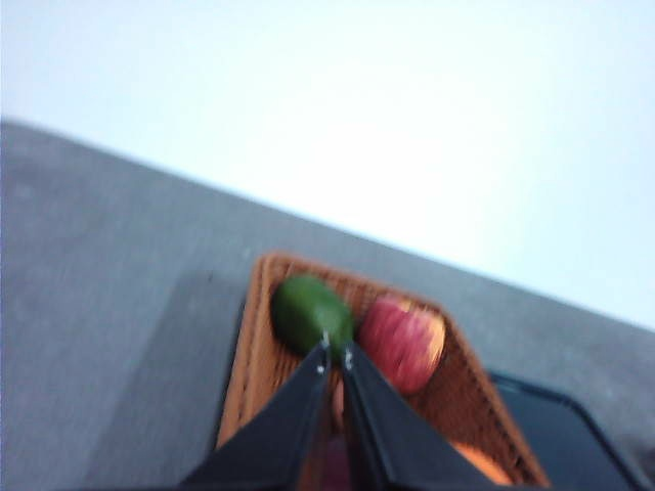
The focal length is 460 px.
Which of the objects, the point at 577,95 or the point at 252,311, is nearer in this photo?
the point at 252,311

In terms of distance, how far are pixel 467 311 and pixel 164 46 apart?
55.7 cm

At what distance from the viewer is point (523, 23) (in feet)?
2.204

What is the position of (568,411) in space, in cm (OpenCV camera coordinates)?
(24.1, 17.7, 49.5)

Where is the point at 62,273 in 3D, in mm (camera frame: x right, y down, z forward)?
(-236, 24, 397)

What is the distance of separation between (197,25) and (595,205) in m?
0.693

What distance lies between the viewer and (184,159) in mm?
704

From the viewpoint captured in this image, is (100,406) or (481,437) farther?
(481,437)

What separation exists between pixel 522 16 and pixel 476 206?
0.941 ft

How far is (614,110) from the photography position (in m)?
0.738

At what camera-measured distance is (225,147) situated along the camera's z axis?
70.2cm

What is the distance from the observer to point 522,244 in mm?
822

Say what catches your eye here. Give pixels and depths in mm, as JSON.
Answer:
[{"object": "green fruit", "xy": [305, 311], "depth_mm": 374}, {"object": "basket", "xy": [250, 358], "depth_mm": 280}, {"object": "red apple", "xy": [402, 343], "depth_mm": 363}]

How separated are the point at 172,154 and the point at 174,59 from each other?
13.4cm

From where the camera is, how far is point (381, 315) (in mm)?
378

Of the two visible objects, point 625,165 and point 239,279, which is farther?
point 625,165

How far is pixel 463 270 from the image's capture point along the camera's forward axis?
0.828m

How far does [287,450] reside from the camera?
0.252 feet
